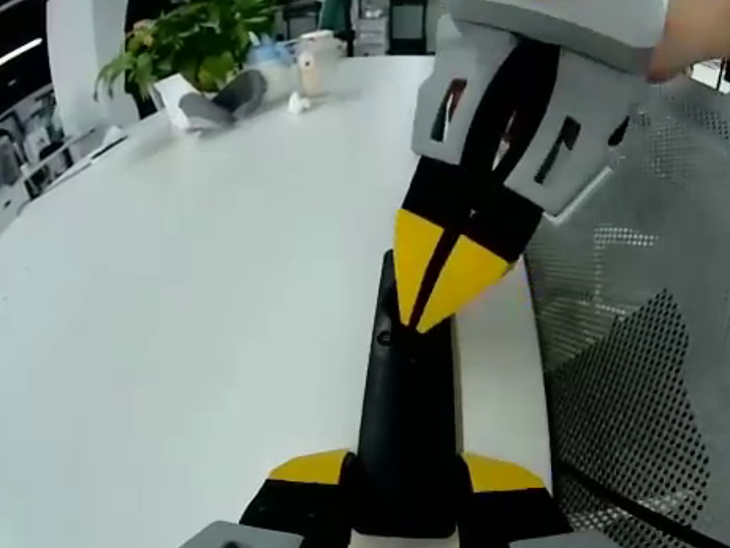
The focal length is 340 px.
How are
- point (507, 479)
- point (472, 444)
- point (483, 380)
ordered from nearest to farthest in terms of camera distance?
point (507, 479) < point (472, 444) < point (483, 380)

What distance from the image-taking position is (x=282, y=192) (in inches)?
11.92

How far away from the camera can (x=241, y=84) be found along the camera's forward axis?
545 mm

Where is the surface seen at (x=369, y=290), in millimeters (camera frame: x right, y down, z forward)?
(3, 10, 197)

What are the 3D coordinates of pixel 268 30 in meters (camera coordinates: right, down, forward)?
(-0.211, -0.484, 0.522)

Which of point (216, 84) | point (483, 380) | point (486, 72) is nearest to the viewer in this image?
point (486, 72)

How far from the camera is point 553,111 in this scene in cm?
9.1

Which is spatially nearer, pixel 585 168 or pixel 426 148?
pixel 585 168

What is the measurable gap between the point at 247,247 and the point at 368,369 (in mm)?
145

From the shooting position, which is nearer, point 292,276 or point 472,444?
point 472,444

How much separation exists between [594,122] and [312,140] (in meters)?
0.372

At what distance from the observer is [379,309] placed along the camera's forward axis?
0.165 m

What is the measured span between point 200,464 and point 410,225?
14.3cm

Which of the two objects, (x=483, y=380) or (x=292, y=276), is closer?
(x=483, y=380)

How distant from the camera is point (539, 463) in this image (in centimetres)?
11.0

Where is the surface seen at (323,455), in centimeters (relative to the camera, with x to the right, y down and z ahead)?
(-1.5, 6.0, 10.0)

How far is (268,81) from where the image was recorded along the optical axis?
582mm

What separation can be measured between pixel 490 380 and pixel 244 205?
0.831 feet

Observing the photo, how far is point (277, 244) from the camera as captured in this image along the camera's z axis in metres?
0.241

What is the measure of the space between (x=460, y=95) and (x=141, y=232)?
0.321m

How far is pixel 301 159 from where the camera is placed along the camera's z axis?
35.9cm

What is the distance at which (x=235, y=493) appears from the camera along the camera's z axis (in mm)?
115
